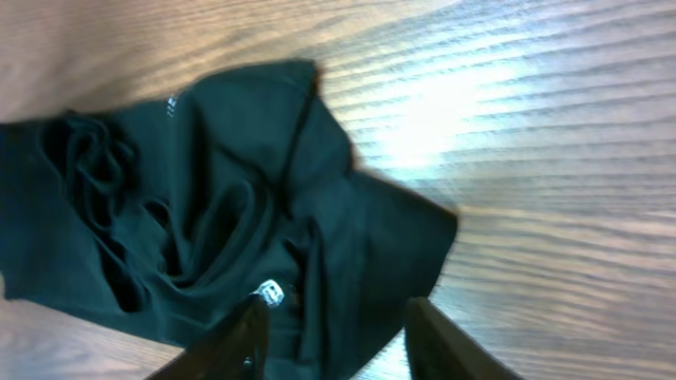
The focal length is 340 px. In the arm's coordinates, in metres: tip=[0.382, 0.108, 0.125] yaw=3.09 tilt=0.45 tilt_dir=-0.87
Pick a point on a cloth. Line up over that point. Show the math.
Cloth: pixel (184, 198)
Going straight down, the gripper lands at: (394, 230)
Error right in the image ~ -0.123 m
Error up in the image ~ 0.016 m
Image right, in the arm's axes = (cos(yaw), sin(yaw)) = (cos(3.09), sin(3.09)) = (-0.999, 0.052)
Image up, in the arm's axes = (-sin(yaw), cos(yaw)) = (-0.052, -0.999)
Move = error right * image right + error up * image up = -0.123 * (-0.999, 0.052) + 0.016 * (-0.052, -0.999) = (0.122, -0.022) m
Target = tip + move = (0.382, 0.108) + (0.122, -0.022) = (0.504, 0.086) m
Length of the move = sqrt(0.122**2 + (-0.022)**2) = 0.124 m
Lined up before the move (within 0.02 m)? 0.124 >= 0.02, so no
